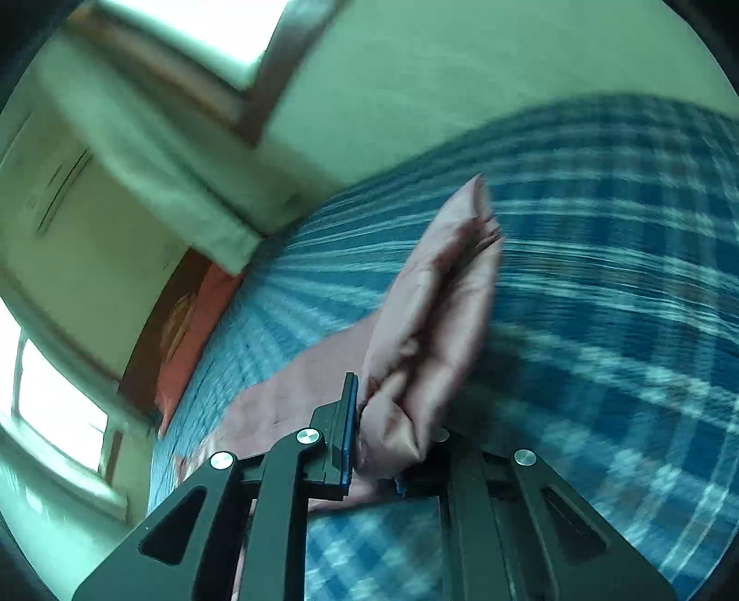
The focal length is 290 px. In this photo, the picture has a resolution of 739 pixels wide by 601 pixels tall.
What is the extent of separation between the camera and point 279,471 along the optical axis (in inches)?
2.43

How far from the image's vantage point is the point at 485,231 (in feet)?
0.279

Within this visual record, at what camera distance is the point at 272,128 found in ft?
1.883

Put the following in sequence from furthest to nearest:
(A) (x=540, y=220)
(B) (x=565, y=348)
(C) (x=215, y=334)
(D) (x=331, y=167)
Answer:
(C) (x=215, y=334) > (D) (x=331, y=167) > (A) (x=540, y=220) > (B) (x=565, y=348)

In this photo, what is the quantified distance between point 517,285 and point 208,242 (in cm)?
83.1

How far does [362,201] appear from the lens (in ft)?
1.670

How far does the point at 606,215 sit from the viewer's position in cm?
13.7

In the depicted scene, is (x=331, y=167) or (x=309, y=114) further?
(x=331, y=167)

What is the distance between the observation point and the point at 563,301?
5.42 inches

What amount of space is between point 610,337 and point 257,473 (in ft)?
0.527

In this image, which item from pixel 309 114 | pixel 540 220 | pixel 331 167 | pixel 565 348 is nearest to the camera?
pixel 565 348

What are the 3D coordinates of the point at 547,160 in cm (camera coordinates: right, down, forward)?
(16.5, -14.4, 20.6)

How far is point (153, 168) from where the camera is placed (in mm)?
557

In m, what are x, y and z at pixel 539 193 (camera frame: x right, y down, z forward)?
(0.139, -0.099, 0.196)

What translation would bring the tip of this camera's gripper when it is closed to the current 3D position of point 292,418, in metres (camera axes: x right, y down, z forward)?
(-0.071, 0.055, 0.095)

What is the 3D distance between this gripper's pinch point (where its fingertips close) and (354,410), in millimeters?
38

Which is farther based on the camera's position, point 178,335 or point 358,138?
point 178,335

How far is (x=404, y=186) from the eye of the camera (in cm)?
40.2

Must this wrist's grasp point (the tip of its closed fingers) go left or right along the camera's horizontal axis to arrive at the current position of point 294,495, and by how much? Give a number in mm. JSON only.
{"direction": "left", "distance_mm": 20}

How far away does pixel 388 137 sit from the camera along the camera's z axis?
0.463 meters

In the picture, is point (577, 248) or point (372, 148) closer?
point (577, 248)

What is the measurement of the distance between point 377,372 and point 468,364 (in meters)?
0.028

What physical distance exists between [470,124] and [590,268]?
34.6cm

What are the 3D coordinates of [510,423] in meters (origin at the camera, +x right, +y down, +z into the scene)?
(0.068, 0.056, 0.123)

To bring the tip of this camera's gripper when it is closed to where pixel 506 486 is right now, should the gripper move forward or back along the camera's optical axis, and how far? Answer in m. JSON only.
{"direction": "back", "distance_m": 0.068}

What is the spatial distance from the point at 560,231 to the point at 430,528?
0.199 metres

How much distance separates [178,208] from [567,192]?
2.892 feet
